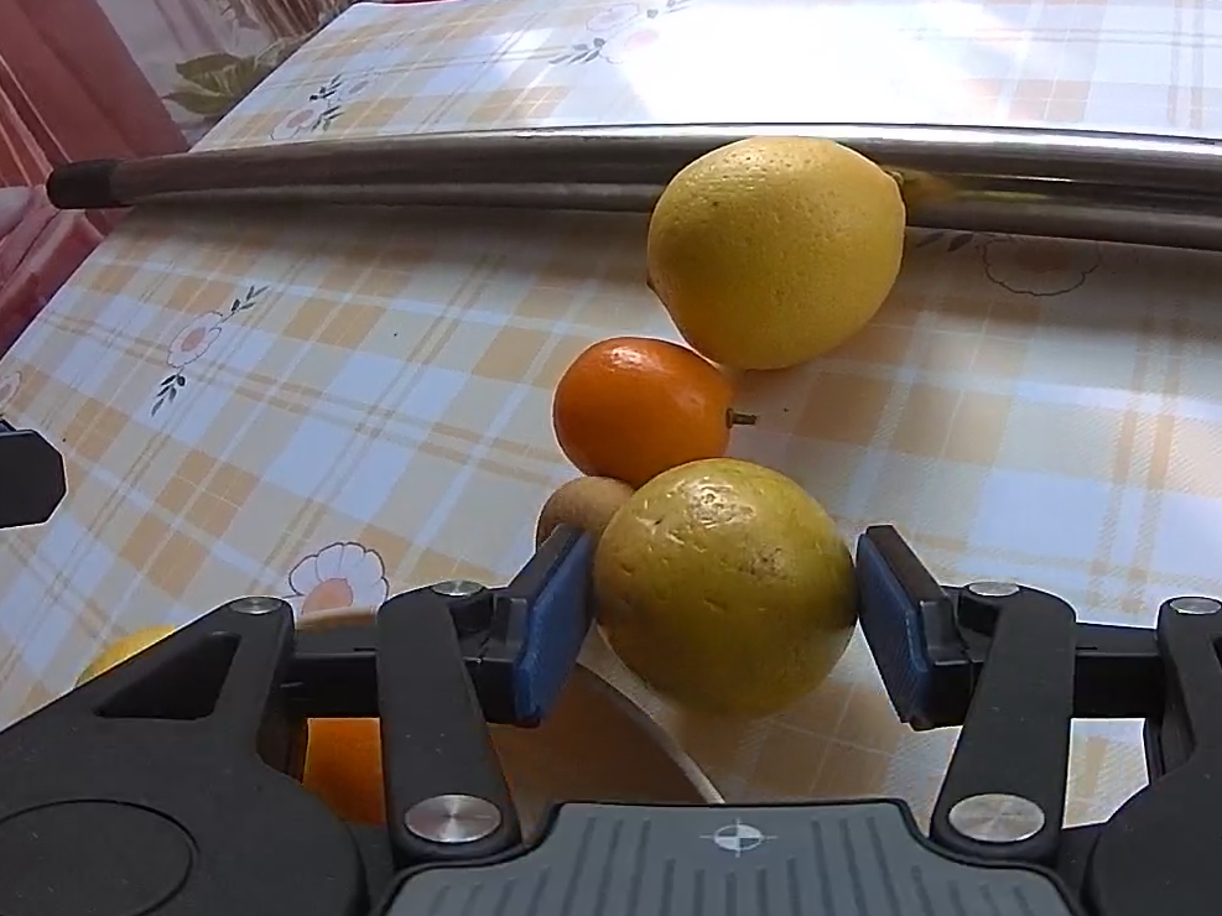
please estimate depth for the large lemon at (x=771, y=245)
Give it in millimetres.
201 mm.
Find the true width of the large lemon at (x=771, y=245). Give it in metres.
0.059 m.
